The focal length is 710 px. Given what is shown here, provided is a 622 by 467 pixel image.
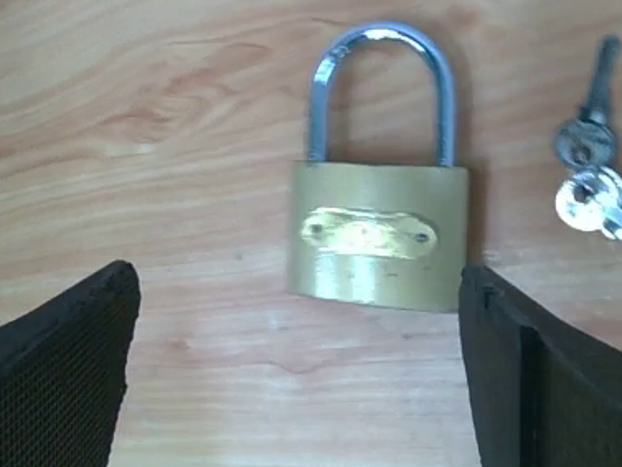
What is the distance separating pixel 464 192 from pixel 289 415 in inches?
4.68

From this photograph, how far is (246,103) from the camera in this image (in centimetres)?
28.8

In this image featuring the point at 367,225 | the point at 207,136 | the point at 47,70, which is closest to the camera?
the point at 367,225

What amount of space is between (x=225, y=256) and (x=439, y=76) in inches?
4.67

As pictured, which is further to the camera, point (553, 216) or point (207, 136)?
point (207, 136)

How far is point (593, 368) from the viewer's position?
9.0 cm

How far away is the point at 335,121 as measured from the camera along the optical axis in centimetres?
26.9

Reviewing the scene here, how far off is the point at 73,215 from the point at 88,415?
24.0 cm

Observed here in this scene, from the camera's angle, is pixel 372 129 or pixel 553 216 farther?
pixel 372 129

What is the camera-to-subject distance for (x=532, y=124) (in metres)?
0.233

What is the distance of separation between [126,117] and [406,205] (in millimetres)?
146

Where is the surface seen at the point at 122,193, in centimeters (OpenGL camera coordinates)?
(-8.6, 1.8, -32.6)

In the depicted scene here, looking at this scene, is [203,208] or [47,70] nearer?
[203,208]

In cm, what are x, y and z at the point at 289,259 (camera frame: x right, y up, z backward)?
(-0.8, -1.0, -28.5)

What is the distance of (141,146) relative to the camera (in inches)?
12.52

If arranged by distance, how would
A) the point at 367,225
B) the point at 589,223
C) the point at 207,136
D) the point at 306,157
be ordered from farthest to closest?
the point at 207,136
the point at 306,157
the point at 367,225
the point at 589,223

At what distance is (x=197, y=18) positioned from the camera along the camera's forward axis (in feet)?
0.973

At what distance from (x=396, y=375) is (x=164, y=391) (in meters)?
0.114

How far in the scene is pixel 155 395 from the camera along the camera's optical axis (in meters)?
0.326

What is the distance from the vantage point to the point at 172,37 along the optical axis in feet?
0.998

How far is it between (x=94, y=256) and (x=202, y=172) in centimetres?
7.5

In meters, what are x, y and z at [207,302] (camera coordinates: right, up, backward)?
(-0.044, -0.029, -0.307)

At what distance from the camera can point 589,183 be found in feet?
0.728
